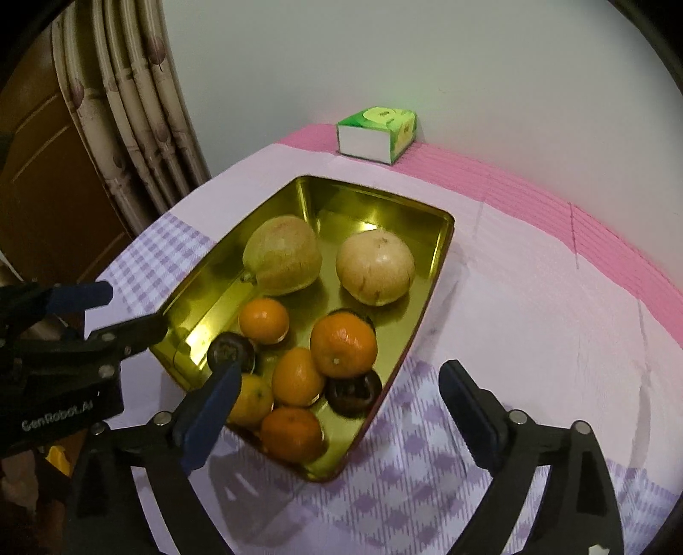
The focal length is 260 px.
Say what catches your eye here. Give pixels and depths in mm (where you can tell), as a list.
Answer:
- green box (378, 132): 331 mm
- gold tin (431, 273)

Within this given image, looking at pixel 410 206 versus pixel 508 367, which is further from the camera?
pixel 410 206

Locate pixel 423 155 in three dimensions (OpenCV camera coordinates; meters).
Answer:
(0.141, -0.228, 0.385)

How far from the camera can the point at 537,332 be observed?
0.189 meters

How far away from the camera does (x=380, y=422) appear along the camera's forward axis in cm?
16.3

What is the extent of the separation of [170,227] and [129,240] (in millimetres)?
933

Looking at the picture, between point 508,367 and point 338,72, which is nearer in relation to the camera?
point 508,367

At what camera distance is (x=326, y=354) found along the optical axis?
0.146 meters

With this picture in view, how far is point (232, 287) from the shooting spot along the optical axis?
0.782ft

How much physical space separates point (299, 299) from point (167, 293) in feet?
0.506

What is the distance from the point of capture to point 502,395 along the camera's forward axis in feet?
0.530

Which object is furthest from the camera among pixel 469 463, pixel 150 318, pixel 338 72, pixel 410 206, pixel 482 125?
pixel 338 72

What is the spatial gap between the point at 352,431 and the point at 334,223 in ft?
0.687

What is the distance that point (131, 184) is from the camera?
2.336 ft

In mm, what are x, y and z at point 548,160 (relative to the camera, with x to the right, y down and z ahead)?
(340, -213, 288)

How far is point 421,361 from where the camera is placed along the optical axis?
0.187 metres

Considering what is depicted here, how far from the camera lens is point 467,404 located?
74mm

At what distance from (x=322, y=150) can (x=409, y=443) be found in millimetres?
441
